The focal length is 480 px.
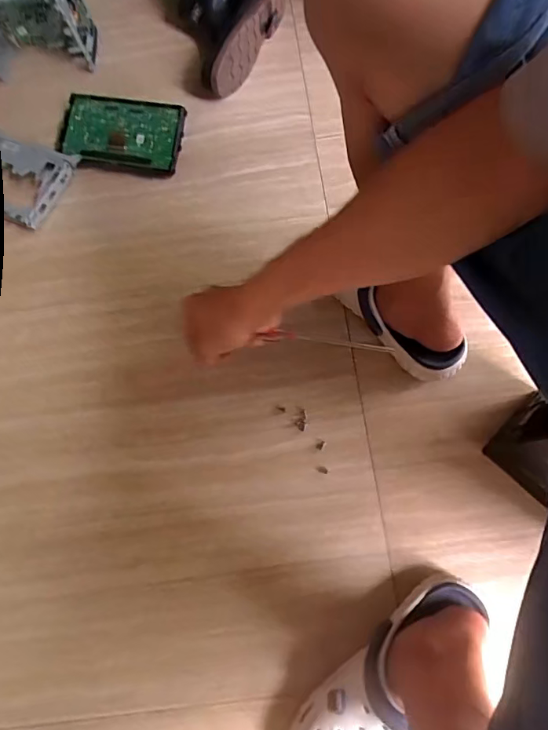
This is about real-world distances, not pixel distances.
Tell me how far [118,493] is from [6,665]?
0.238 m

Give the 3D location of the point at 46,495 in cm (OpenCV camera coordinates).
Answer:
(-30.6, 17.6, 64.6)

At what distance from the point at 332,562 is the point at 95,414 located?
378 millimetres

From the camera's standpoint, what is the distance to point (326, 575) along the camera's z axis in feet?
1.940

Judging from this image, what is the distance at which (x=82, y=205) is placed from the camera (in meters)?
0.756

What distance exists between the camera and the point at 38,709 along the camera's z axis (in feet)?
1.872

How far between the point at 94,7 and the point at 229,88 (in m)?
0.278

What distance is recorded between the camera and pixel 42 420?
67.8 centimetres

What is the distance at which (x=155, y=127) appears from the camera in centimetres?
74.3

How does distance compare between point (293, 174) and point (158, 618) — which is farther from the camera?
point (293, 174)

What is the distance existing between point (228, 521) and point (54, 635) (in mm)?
254

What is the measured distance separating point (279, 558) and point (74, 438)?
1.065ft

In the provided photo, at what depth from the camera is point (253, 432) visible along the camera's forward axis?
652 mm

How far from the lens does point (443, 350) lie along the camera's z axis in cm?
61.3

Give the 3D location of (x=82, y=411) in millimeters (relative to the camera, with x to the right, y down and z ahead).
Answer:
(-271, 66, 678)

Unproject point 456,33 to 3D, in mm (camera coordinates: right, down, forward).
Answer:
(156, -284, 411)

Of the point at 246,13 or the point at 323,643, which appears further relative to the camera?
the point at 246,13

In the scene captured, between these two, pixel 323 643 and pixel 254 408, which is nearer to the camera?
pixel 323 643

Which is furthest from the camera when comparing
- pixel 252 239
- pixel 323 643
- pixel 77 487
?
pixel 252 239

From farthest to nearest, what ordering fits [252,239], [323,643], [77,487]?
[252,239]
[77,487]
[323,643]

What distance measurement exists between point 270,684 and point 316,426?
0.310m

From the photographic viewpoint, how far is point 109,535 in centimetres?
62.2

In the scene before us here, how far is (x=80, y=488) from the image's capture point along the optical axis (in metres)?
0.646
